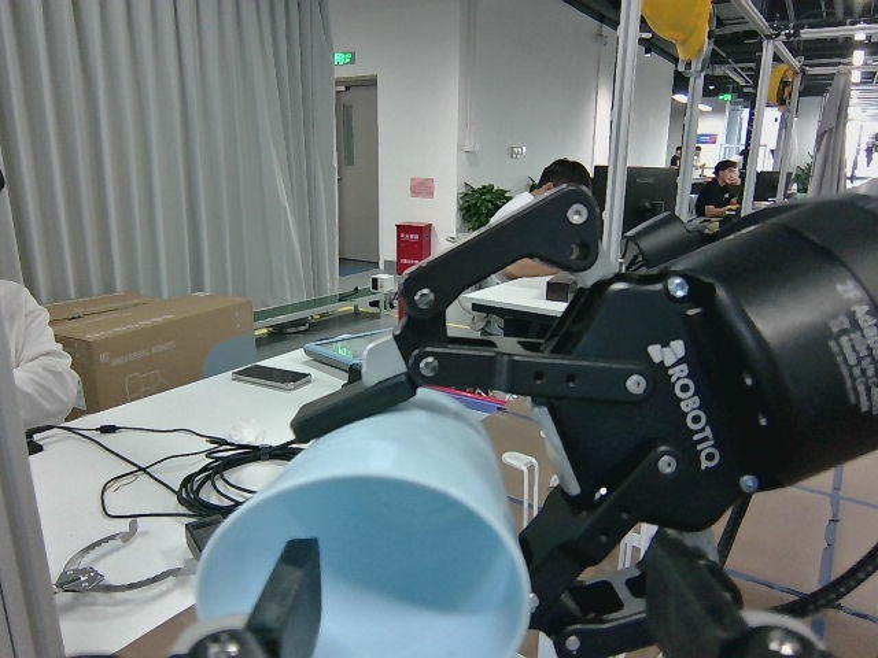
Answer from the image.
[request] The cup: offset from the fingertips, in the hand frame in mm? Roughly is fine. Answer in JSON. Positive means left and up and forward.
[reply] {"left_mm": 20, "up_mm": -16, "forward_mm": 12}
